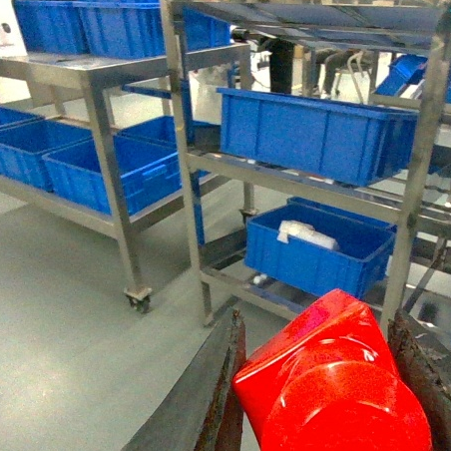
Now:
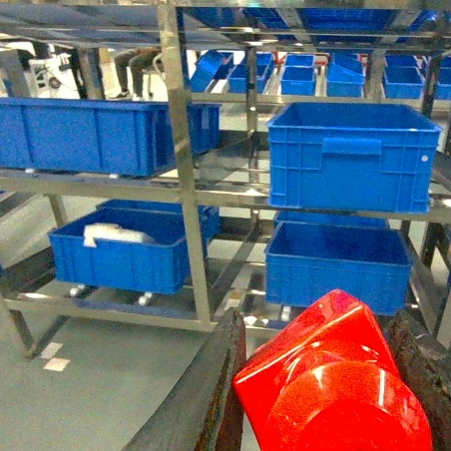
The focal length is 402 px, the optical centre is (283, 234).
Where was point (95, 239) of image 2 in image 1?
[288, 236]
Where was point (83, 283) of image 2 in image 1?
[265, 274]
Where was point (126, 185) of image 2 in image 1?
[343, 193]
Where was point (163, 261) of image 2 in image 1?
[349, 274]
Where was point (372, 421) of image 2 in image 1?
on the gripper
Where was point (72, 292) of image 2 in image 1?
[255, 280]
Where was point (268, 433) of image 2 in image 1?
on the gripper
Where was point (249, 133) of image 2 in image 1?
out of view
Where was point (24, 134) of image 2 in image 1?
[256, 126]
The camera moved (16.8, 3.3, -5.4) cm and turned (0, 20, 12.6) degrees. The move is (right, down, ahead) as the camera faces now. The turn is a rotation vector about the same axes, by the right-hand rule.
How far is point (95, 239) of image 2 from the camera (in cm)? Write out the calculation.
In image 1: (288, 236)
Lens distortion: small
Without the rotation = (288, 236) rotated by (0, -20, -12.6) degrees = (144, 251)
Parallax in x = 144 - 95 = 49 px
Pixels from centre = 144 - 283 = -139 px
Depth = (focal length · move right - pixels from centre · move ahead) / parallax = (402 · 16.8 - (-139) · (-5.4)) / 49 = (6753.6 - 750.6) / 49 = 6003 / 49 = 122.5 cm
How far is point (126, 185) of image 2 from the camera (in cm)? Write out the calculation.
In image 1: (343, 193)
Lens distortion: small
Without the rotation = (343, 193) rotated by (0, -20, -12.6) degrees = (192, 196)
Parallax in x = 192 - 126 = 66 px
Pixels from centre = 192 - 283 = -91 px
Depth = (focal length · move right - pixels from centre · move ahead) / parallax = (402 · 16.8 - (-91) · (-5.4)) / 66 = (6753.6 - 491.4) / 66 = 6262.2 / 66 = 94.9 cm
